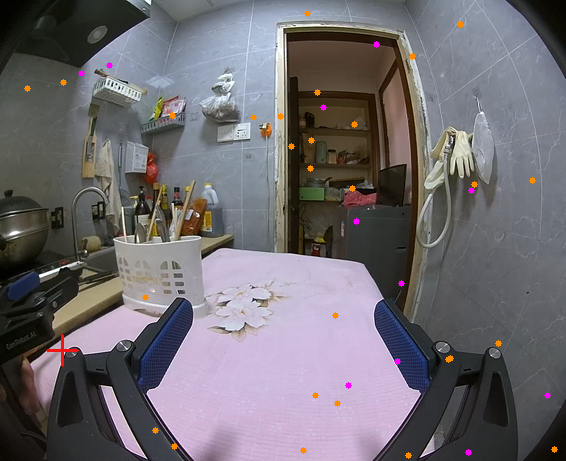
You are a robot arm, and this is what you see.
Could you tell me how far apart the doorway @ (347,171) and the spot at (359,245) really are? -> Roughly 111.3 cm in a straight line.
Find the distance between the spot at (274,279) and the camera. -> It's 48.9 cm away.
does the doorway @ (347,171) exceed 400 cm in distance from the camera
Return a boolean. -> false
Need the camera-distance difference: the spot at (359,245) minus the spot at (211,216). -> Looks like 38.4 cm.
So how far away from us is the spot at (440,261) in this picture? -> That's 88.1 cm.
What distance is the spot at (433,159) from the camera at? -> The spot at (433,159) sits about 80.4 cm away.
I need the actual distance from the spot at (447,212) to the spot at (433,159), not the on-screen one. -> roughly 26.4 cm
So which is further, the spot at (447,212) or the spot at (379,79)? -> The spot at (379,79) lies farther out.
